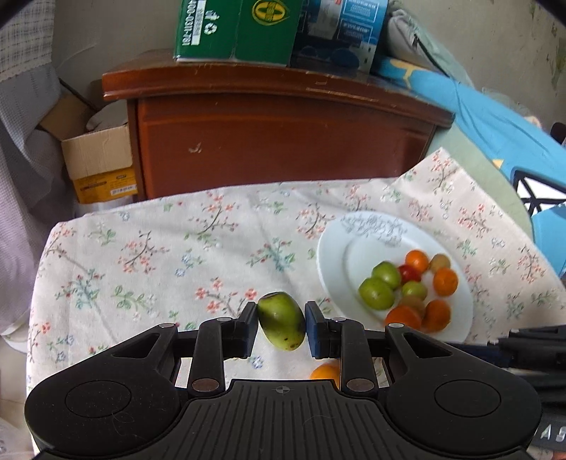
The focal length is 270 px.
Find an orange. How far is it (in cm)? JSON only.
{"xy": [324, 371], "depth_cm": 17.2}
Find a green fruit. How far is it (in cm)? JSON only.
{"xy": [282, 325], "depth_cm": 13.5}
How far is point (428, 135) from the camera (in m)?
0.37
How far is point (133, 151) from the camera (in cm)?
24.4
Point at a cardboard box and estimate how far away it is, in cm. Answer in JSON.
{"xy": [100, 163], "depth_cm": 32.7}
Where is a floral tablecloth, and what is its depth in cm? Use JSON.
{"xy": [169, 255], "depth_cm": 24.8}
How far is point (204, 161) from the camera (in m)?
0.28
